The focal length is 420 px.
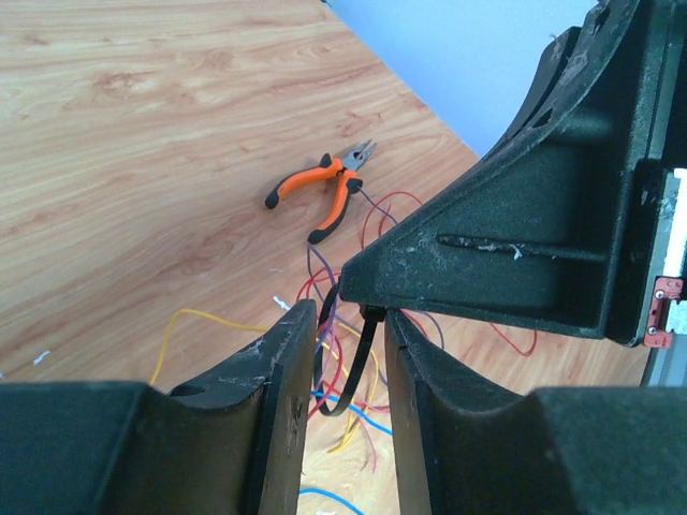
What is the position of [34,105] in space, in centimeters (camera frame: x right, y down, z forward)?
(-24.8, -12.3, 32.6)

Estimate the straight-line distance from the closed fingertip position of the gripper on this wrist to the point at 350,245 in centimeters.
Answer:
24.0

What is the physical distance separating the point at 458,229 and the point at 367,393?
0.701ft

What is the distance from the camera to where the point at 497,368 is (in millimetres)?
381

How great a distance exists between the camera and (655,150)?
4.45 inches

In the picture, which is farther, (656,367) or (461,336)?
(656,367)

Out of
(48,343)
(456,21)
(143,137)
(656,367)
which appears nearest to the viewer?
(48,343)

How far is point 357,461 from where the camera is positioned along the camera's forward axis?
0.285m

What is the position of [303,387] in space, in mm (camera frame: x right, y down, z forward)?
(-12, 34, 112)

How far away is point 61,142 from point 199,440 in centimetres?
35.8

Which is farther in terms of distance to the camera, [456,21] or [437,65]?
[437,65]

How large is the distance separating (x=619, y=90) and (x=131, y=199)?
0.316 meters

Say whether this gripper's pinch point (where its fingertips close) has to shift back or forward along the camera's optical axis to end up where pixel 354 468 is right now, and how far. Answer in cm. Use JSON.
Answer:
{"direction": "forward", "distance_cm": 13.2}

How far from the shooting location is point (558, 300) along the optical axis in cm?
13.4

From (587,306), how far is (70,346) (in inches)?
10.75

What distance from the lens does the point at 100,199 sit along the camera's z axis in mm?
307

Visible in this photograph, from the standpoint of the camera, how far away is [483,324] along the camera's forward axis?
403 mm

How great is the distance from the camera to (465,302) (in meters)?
0.135

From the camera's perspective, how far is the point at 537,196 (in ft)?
0.425

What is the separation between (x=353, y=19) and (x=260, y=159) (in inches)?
16.60

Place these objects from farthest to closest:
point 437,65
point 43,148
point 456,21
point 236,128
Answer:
point 437,65, point 456,21, point 236,128, point 43,148

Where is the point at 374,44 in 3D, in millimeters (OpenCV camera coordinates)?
(39, -350, 673)

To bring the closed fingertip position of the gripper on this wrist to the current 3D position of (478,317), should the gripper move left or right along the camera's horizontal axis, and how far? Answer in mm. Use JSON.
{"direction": "right", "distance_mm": 41}

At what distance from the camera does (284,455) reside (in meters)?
0.086

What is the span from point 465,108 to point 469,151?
0.097 metres

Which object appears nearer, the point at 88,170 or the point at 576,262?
the point at 576,262

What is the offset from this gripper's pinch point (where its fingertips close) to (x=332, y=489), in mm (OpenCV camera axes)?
(-11, 129, 119)
